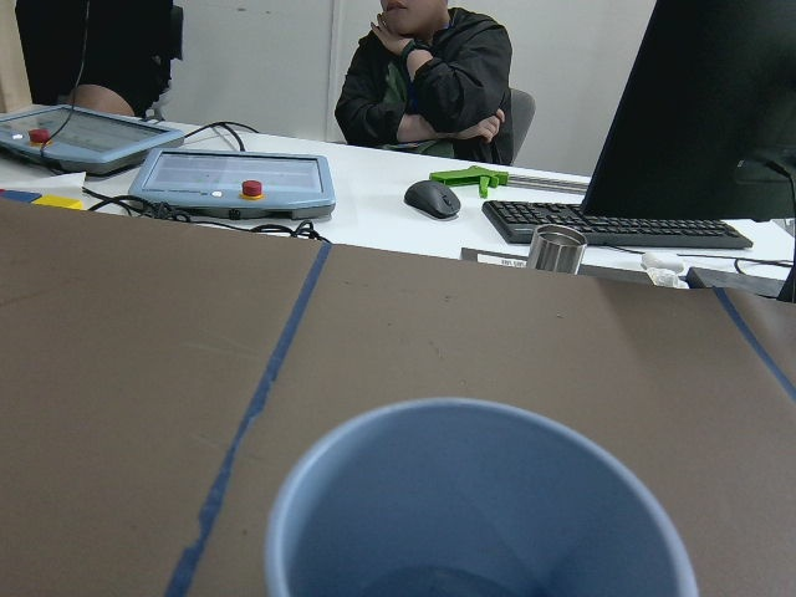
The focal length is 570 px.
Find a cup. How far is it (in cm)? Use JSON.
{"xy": [556, 245], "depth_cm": 61.2}
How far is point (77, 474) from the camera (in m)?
0.31
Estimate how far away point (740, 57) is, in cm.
57.3
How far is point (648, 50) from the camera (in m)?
0.55
